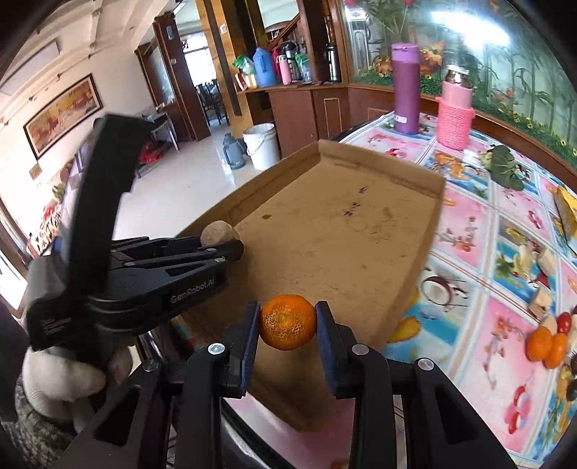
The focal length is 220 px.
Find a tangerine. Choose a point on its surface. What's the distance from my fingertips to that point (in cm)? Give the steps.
Where the fingertips would meet: at (287, 310), depth ≈ 12.9 cm
Tangerine: at (287, 318), depth ≈ 10.6 cm
Ahead = object depth − fingertip depth = 10.6 − 12.9 = -2.3 cm
Right of the fingertips ≈ 0.0 cm
Down from the fingertips ≈ -0.2 cm
Distance = √(ahead² + right² + down²) = √((-2.3)² + 0.0² + (-0.2)²) = 2.3 cm
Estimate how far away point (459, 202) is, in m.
0.229
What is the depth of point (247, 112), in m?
1.802
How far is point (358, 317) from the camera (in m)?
0.162
